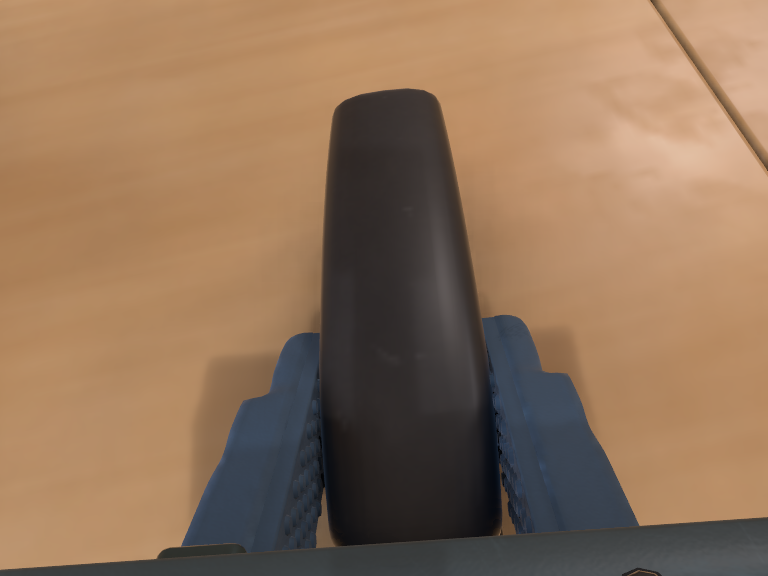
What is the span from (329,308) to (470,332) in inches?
1.23

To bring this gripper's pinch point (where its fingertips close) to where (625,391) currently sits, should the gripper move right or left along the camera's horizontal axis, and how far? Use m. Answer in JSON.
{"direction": "right", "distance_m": 0.067}

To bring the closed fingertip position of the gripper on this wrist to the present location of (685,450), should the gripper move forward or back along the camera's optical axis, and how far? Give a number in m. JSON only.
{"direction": "forward", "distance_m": 0.027}

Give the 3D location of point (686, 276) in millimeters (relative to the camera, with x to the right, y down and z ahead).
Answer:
(100, -4, 219)

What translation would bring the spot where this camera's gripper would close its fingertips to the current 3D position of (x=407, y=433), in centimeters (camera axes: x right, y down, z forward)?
(-0.1, 1.0, -3.7)

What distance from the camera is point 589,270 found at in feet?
0.737

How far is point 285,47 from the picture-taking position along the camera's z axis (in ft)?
0.992

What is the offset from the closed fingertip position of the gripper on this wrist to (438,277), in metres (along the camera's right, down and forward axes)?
(0.006, -0.020, -0.018)

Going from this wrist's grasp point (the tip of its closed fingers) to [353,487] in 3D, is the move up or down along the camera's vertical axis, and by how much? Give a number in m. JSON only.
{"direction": "down", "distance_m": 0.019}

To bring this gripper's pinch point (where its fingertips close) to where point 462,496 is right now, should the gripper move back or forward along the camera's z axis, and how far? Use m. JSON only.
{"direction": "back", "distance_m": 0.043}

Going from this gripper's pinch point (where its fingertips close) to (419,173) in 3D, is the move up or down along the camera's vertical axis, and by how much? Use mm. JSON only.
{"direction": "up", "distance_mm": 47}

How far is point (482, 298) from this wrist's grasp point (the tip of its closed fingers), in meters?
0.068

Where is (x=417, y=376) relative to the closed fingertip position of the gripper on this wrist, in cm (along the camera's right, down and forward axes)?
(0.1, 0.0, -3.1)

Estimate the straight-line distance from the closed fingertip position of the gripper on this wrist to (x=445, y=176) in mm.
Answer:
47

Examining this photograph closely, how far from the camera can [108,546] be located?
193mm

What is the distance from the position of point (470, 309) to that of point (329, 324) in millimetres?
30

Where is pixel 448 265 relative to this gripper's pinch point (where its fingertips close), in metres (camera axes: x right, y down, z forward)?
(0.009, -0.023, -0.015)

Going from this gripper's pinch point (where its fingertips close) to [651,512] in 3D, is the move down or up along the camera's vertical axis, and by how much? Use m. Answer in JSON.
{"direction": "down", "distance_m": 0.044}

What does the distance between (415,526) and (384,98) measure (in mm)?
126

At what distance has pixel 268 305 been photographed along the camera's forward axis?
23.1 centimetres
